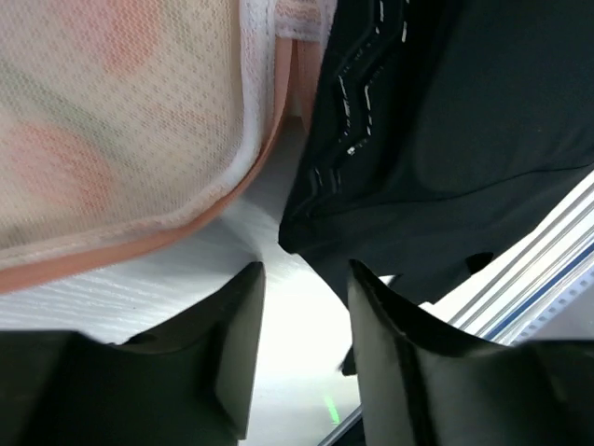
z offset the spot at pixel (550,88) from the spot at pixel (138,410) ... 0.091 metres
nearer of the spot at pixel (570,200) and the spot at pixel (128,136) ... The spot at pixel (128,136)
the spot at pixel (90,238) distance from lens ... 0.112 metres
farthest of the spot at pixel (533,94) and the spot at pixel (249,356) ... The spot at pixel (533,94)
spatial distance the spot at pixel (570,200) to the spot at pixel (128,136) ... 0.243 metres
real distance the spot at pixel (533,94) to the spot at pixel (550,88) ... 0.008 metres
